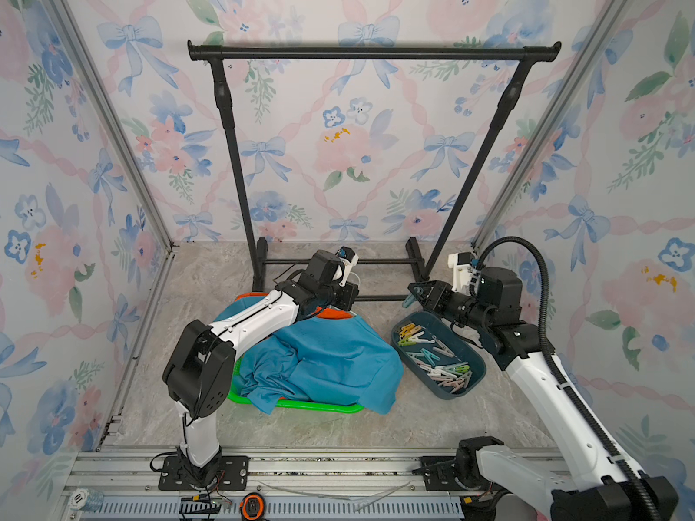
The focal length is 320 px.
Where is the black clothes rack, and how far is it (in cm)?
(419, 273), 110.8 cm
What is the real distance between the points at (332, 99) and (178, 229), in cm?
71.6
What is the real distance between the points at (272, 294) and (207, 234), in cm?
71.8
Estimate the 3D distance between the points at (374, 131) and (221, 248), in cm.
66.8
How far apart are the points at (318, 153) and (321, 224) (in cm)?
27.9
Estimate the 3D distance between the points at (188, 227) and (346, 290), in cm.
72.8
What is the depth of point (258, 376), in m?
0.821
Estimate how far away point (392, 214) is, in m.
1.177
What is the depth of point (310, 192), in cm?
110.4
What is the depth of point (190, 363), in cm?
50.3
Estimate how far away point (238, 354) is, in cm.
48.3
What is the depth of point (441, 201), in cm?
113.0
